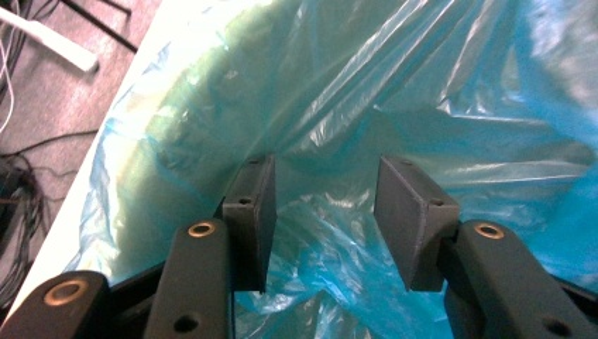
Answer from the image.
What's the camera depth reading for point 76,100?
Answer:
1.28 m
point 71,93 further than 2.5 m from cam
Answer:
no
What is the depth value of point 9,213?
Answer:
1.18 m
